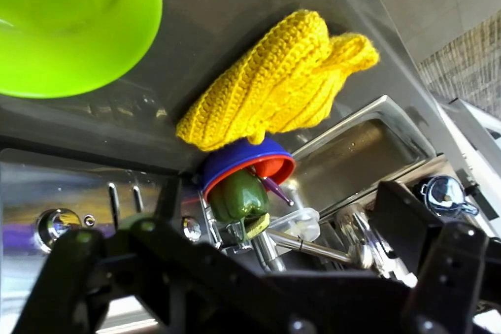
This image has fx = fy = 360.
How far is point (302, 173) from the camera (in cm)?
113.2
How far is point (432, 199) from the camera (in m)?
1.122
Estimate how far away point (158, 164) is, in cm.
47.8
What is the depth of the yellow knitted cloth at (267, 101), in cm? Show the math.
Real size ≈ 17.6 cm
Opposite edges: (214, 150), (340, 35)
Apparent size = √((340 - 214)² + (150 - 35)²) = 171 px
Distance = focal length · real size / apparent size = 360 · 17.6 / 171 = 37.1 cm
